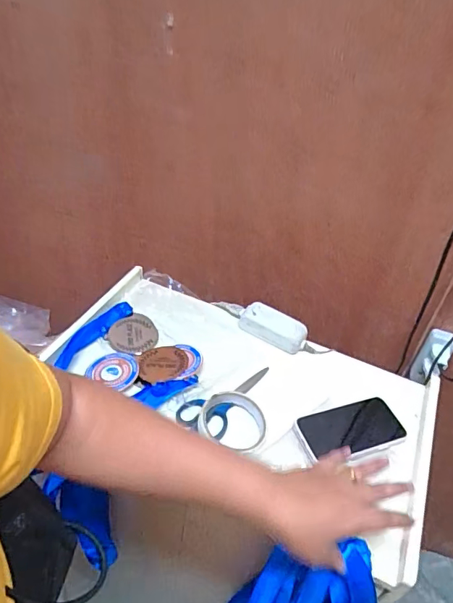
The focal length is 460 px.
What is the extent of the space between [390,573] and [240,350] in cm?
34.4

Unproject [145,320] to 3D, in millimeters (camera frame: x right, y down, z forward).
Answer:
(-129, 31, 736)

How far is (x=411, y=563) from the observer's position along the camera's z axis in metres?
0.476

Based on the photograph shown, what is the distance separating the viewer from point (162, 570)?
2.590 feet

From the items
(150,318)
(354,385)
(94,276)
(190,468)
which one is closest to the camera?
(190,468)

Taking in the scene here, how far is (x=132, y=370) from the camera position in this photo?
64.9cm

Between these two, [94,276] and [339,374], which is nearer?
[339,374]

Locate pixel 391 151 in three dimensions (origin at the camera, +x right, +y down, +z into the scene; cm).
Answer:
(26.4, -24.0, 73.6)

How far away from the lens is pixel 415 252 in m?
0.787

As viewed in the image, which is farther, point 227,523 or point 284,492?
point 227,523

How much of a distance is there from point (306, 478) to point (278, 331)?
0.310 m

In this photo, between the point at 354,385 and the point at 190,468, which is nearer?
the point at 190,468

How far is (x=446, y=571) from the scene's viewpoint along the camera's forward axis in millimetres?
1176

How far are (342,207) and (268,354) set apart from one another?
299 mm

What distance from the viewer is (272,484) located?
409 millimetres

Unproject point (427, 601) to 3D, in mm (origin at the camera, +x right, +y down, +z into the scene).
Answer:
(487, 727, 1119)

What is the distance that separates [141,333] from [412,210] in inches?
18.98

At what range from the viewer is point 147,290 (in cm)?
80.0

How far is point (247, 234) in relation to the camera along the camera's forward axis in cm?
95.2

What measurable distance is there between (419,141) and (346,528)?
572mm

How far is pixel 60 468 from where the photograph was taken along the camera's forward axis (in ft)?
1.247

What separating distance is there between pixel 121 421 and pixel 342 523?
0.222 m

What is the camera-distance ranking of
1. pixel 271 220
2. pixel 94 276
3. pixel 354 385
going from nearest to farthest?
pixel 354 385 → pixel 271 220 → pixel 94 276
